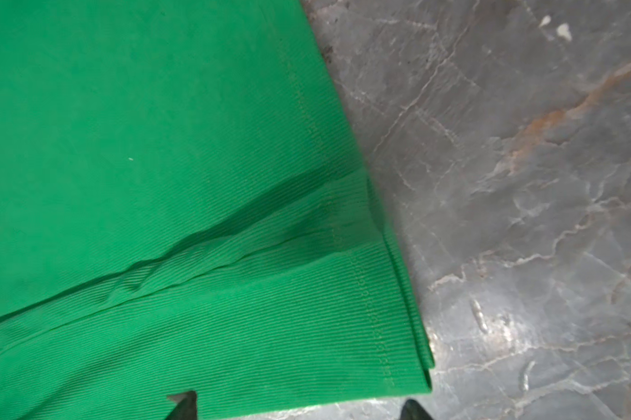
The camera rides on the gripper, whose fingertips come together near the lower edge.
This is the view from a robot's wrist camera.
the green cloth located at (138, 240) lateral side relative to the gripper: left
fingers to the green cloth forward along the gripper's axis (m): 0.10
